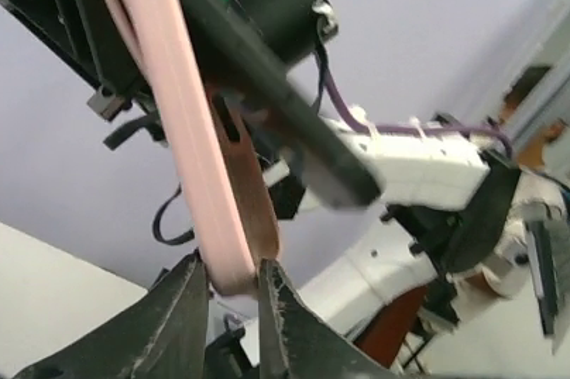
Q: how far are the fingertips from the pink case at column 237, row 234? 1.5 cm
